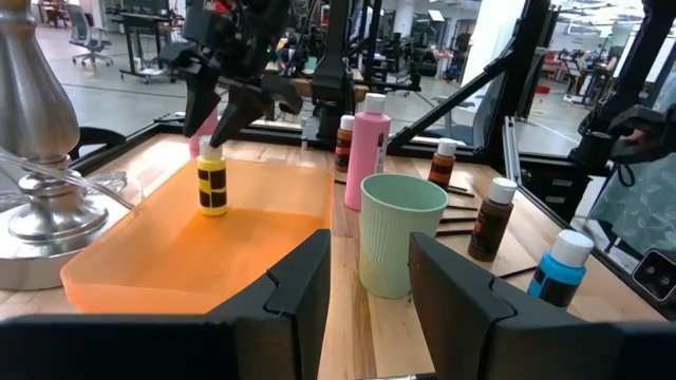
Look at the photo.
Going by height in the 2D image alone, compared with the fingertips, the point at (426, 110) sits higher.
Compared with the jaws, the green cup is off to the right.
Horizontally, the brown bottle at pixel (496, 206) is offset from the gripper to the right.
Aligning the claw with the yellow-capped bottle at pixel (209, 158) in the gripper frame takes 18.0 cm to the left and 5.4 cm down.
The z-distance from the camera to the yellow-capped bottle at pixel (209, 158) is 44.2 cm.
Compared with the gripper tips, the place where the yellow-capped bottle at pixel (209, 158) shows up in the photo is higher.
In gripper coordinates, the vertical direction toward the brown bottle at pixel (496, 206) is down.
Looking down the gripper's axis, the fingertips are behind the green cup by 18.4 cm.
